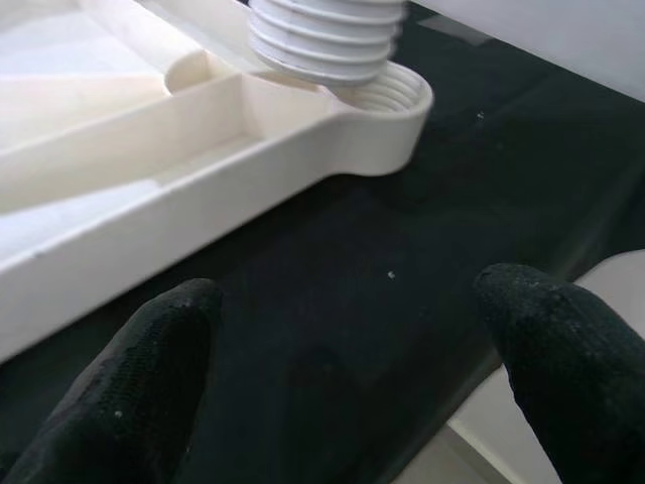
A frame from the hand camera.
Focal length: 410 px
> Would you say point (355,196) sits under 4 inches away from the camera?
No.
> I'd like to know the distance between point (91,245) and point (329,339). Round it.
About 3 inches.
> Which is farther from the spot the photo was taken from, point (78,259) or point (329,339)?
Point (329,339).
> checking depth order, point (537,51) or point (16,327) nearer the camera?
Point (16,327).
